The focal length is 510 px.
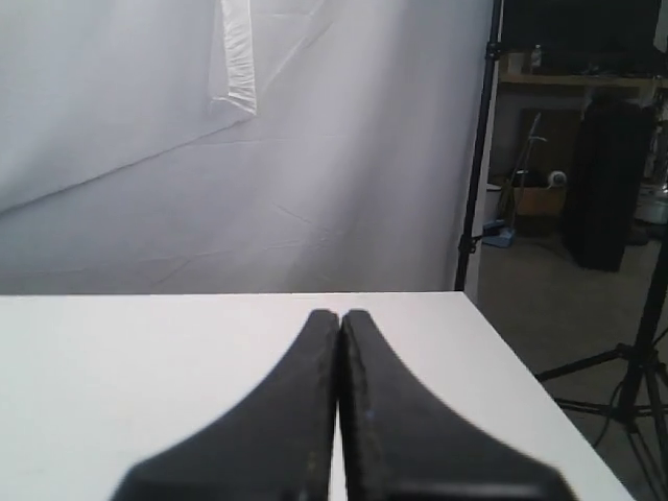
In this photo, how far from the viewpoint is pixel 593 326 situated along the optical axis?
7.876 ft

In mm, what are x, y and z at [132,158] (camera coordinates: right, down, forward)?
(-408, -144, 1049)

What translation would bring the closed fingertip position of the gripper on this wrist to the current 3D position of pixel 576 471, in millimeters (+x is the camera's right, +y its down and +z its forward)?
(198, 165, 306)

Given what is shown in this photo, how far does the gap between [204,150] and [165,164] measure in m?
0.084

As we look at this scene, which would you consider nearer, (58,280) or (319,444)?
(319,444)

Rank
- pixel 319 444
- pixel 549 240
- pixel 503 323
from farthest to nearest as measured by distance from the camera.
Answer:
pixel 549 240, pixel 503 323, pixel 319 444

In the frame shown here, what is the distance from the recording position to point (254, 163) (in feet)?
3.594

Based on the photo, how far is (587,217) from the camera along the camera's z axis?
327.2 cm

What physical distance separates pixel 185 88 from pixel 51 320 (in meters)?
0.572

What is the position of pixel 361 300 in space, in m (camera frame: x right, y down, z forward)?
(0.039, 0.097, 0.703)

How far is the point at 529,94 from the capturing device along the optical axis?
3548 millimetres

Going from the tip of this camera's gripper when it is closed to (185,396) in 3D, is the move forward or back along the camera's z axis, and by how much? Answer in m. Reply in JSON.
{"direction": "forward", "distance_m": 0.363}

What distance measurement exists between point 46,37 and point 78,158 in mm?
227

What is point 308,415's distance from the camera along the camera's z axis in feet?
0.233

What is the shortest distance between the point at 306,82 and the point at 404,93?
8.33 inches

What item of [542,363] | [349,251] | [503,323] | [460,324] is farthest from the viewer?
[503,323]

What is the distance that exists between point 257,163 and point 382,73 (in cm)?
32.5

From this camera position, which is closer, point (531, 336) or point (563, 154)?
point (531, 336)

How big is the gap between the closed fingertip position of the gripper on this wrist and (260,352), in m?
0.463

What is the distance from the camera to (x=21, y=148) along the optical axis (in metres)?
1.008

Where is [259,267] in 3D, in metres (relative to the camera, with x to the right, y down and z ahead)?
(-0.167, 0.088, 1.161)

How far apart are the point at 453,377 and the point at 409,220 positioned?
67.3cm

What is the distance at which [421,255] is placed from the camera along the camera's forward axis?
1222mm

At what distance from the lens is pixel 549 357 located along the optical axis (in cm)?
210.8

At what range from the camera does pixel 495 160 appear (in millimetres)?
3644

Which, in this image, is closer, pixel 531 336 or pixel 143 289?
pixel 143 289

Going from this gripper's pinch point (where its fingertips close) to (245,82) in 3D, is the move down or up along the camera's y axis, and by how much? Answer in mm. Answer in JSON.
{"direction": "up", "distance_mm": 328}
